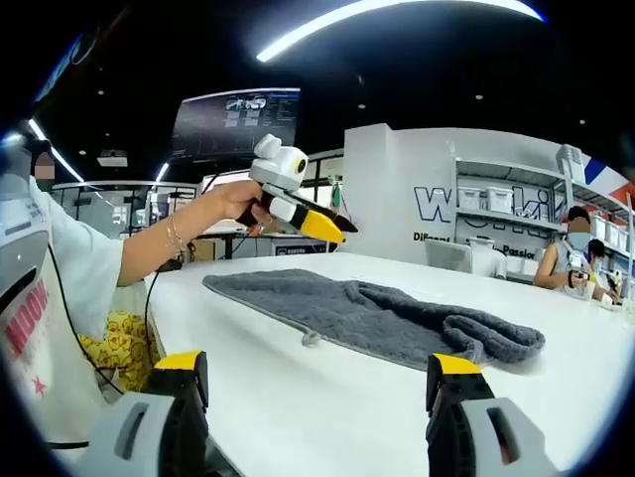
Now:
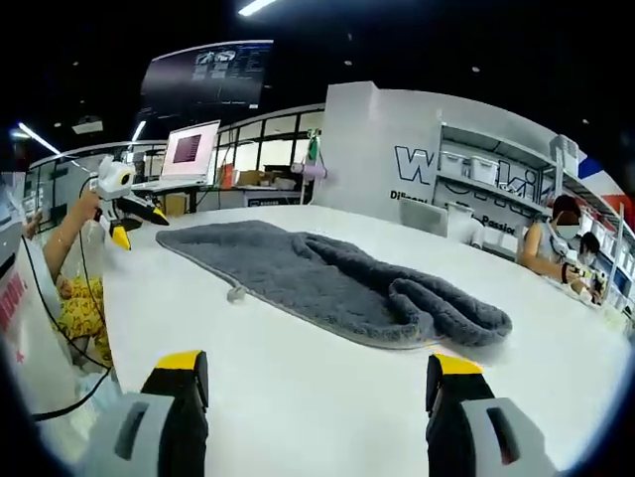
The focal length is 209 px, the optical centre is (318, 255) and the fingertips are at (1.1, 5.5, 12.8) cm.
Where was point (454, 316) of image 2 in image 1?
[499, 340]
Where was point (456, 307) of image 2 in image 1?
[500, 332]
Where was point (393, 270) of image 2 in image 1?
[443, 309]
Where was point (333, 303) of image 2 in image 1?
[400, 342]
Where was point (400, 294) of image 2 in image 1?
[454, 328]
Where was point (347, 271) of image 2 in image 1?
[402, 314]
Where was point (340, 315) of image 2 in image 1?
[410, 351]
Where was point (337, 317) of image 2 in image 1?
[408, 353]
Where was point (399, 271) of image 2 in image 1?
[449, 309]
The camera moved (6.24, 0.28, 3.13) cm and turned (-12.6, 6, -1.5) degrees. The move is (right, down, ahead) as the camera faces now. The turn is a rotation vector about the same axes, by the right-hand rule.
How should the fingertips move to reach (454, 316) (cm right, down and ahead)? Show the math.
In image 1: (499, 340)
Lens distortion: too large to triangulate
Depth by eye: about 19.7 cm
Right of the camera: about 15.7 cm
Down from the camera: about 7.0 cm
From the fingertips = (right, down, depth) - fingertips = (15.7, 7.0, 19.7) - (1.1, 5.5, 12.8) = (14.6, 1.5, 6.9) cm
Between the fingers? no
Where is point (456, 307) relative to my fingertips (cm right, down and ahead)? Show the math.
In image 1: (500, 332)
Lens distortion: too large to triangulate
Depth by eye: about 21.2 cm
Right of the camera: about 17.2 cm
Down from the camera: about 6.4 cm
From the fingertips = (right, down, depth) - fingertips = (17.2, 6.4, 21.2) - (1.1, 5.5, 12.8) = (16.1, 0.9, 8.4) cm
Between the fingers? no
